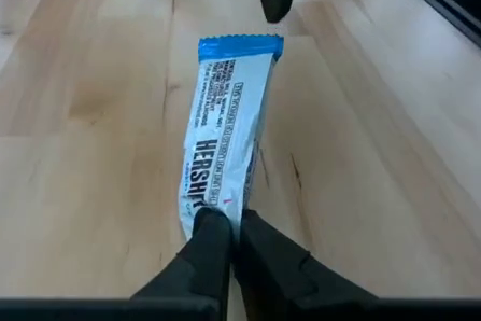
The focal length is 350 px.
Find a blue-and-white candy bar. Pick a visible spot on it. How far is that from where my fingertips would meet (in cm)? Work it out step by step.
Where the fingertips would meet: at (233, 225), depth ≈ 11.0 cm
Blue-and-white candy bar: at (224, 129), depth ≈ 11.6 cm
Forward = object depth - fingertip depth = 11.6 - 11.0 = 0.6 cm
Right of the fingertips ≈ -0.2 cm
Down from the fingertips ≈ -3.1 cm
Straight-line distance = √(forward² + right² + down²) = √(0.6² + (-0.2)² + (-3.1)²) = 3.2 cm
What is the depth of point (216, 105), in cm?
12.1
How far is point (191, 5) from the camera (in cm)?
24.0
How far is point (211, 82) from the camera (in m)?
0.125
